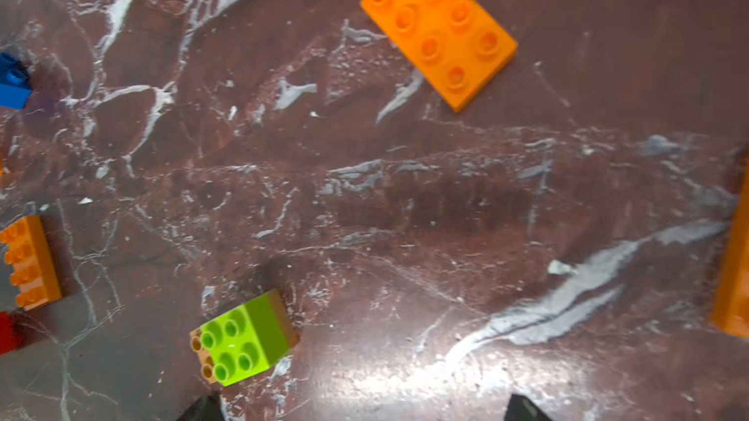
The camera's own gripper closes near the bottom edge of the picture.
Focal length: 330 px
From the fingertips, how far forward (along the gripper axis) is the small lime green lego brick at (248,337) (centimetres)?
5.9
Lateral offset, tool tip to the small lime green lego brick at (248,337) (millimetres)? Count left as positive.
56
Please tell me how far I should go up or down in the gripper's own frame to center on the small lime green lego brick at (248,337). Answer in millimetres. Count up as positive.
-31
